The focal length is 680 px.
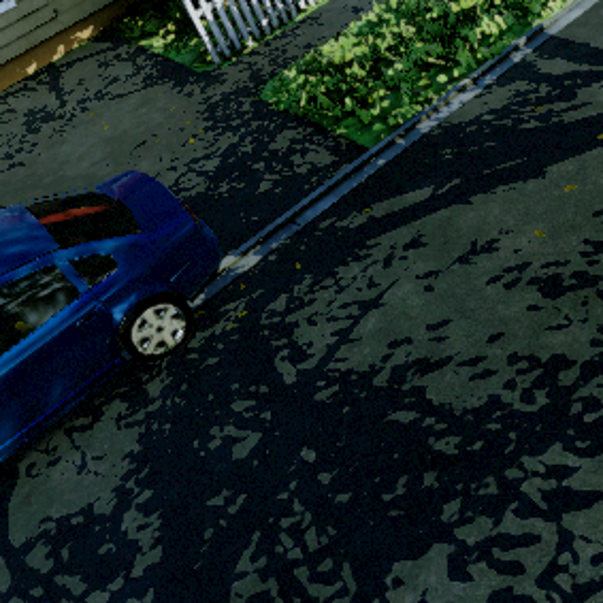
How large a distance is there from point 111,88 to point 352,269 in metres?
7.00

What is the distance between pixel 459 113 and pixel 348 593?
5.33m

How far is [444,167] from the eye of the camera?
6843 millimetres

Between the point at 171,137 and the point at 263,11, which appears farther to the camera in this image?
the point at 263,11

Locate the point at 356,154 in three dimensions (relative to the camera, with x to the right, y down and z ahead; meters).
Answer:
(0.67, -1.66, 7.66)

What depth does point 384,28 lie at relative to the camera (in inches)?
372

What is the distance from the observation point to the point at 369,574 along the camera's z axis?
13.7 feet

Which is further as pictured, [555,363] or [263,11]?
[263,11]

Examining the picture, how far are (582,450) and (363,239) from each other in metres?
3.08

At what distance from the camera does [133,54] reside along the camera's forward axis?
482 inches

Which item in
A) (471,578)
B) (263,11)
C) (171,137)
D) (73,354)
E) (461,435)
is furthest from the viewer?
(263,11)

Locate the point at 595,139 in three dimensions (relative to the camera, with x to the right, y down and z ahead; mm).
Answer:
(2841, -1556, 6209)

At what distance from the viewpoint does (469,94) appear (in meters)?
7.69

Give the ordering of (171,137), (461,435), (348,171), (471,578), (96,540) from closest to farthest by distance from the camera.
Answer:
(471,578) < (461,435) < (96,540) < (348,171) < (171,137)

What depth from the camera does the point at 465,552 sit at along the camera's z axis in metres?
4.01

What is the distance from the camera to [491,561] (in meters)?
3.91

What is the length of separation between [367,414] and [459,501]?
103 centimetres

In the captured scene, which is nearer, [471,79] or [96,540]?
[96,540]

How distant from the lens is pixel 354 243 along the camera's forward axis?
6.53 metres

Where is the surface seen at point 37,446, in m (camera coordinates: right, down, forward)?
(-2.24, 1.26, 6.30)

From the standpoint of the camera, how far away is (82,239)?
6.33 m

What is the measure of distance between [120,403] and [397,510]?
114 inches

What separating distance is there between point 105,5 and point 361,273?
10.3m
